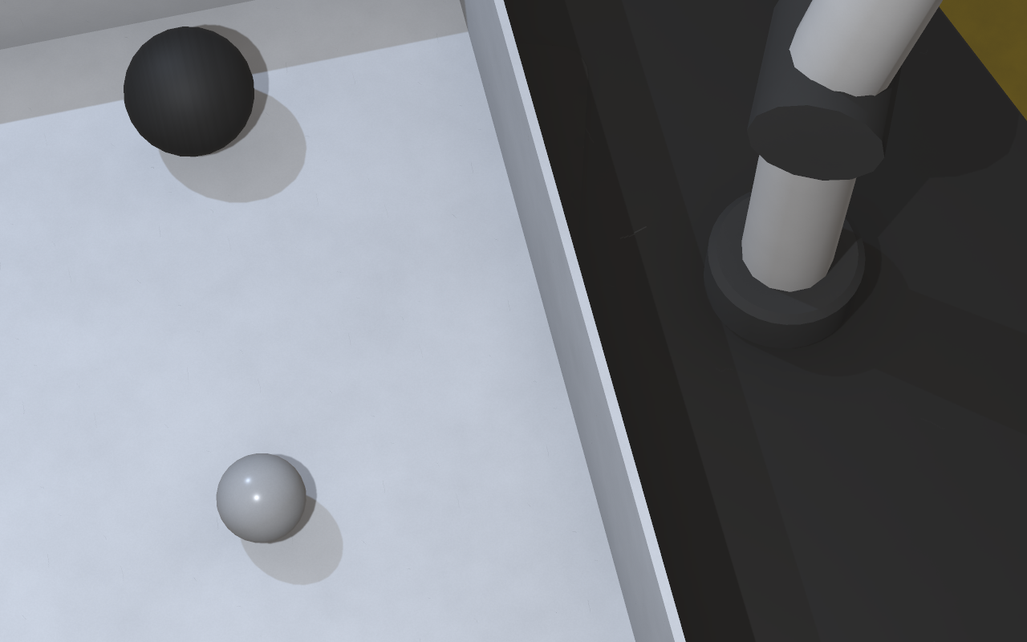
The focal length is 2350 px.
Query: The point at 767,107 is it farther from camera than the point at 528,20?
Result: nope
Query: Where along the depth axis is the ball at 261,497, counting from the camera?
Result: 110.4 cm
Query: Please estimate how far the ball at 261,497 lies from the point at 767,107.
Result: 30.3 cm
Query: Distance between the point at 528,20 and the point at 315,136 please
Result: 13.5 cm
Query: Looking at this photo, what's the depth of the point at 315,136?
Result: 123.8 cm
Query: what depth is the point at 688,244 at
Result: 121.5 cm
Query: From the camera, how far is the point at 10,512?
Result: 114.3 cm
Query: Give the depth of the point at 582,612 relative to the camera.
Result: 112.3 cm
